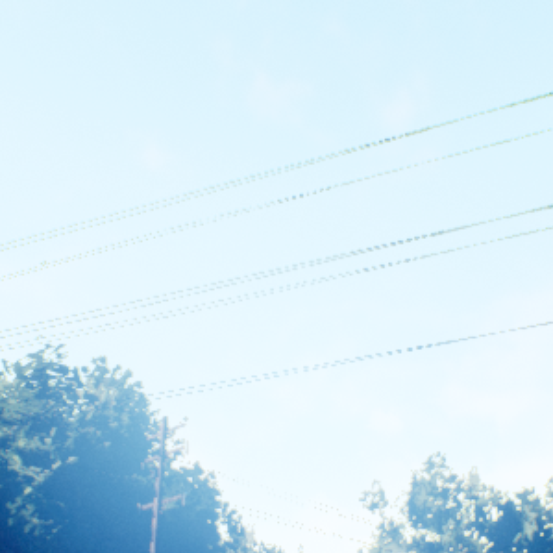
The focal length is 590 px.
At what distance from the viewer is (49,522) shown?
50684 millimetres

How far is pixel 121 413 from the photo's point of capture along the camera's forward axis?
6107cm

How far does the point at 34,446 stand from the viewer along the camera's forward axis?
52597 millimetres

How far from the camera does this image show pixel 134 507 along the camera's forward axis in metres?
56.2

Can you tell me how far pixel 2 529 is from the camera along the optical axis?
5216 cm

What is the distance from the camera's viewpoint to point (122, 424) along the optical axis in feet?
209

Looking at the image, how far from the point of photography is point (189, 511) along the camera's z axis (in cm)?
5124

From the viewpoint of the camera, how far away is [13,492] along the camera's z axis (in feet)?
183
